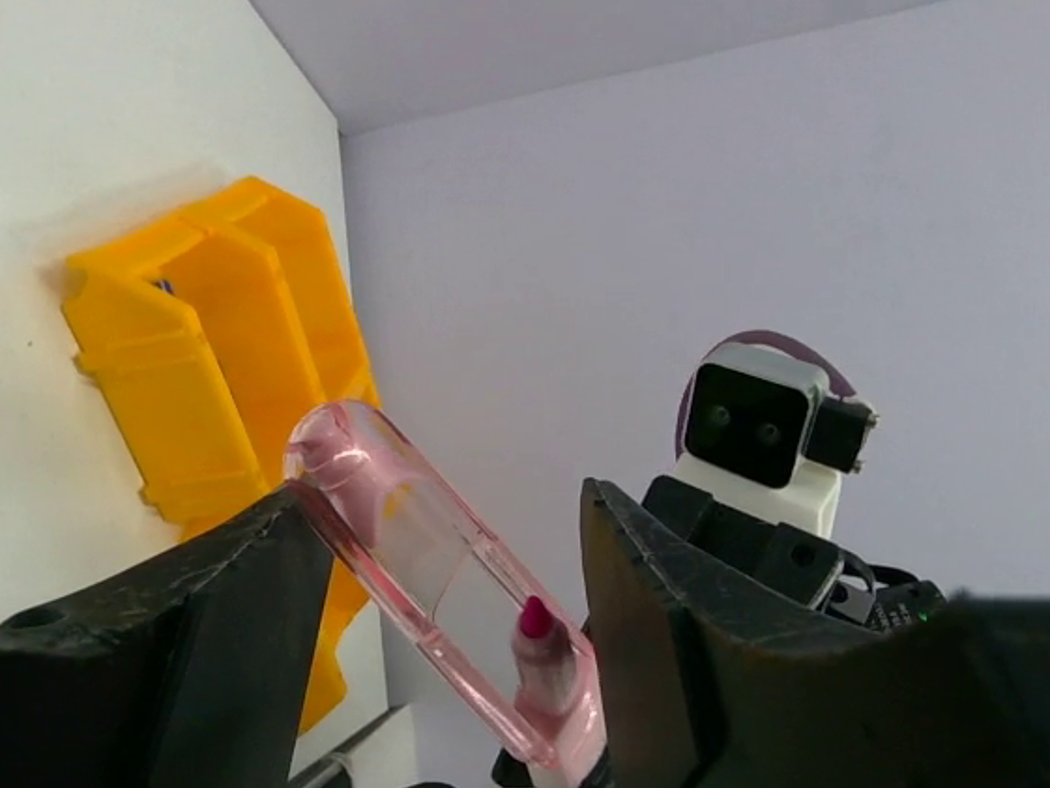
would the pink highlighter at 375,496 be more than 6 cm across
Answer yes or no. no
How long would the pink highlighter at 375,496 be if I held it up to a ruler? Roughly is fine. roughly 9 cm
